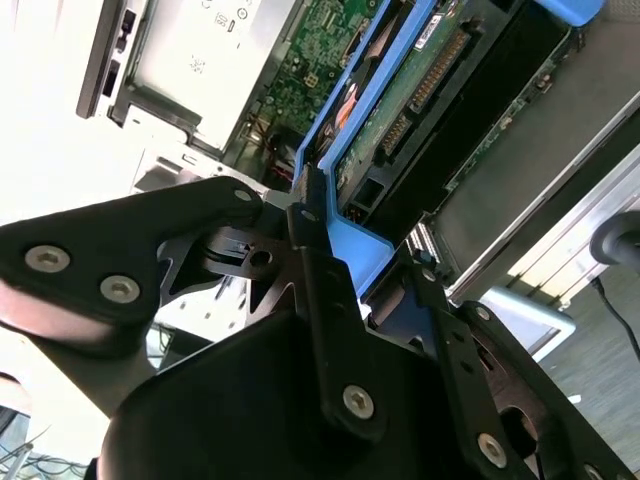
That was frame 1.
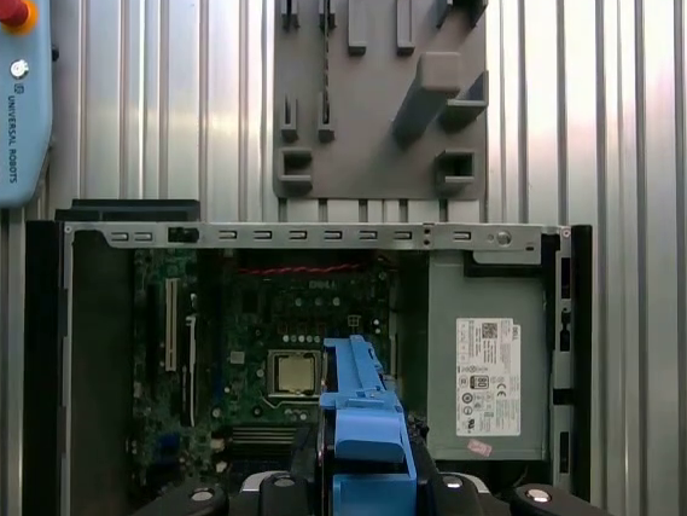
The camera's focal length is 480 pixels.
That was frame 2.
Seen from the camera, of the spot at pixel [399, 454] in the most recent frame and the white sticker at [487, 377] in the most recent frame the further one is the white sticker at [487, 377] in the most recent frame.
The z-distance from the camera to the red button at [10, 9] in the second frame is 40.5cm.
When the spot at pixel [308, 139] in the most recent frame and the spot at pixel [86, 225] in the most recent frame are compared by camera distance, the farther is the spot at pixel [308, 139] in the most recent frame.
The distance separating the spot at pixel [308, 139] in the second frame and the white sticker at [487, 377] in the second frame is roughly 27.4cm.
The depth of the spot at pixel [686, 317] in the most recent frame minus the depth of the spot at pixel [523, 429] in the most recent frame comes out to 16.5cm.
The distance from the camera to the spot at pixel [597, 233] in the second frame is 48.0cm.
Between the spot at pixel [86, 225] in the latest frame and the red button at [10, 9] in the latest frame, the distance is 25.7cm.
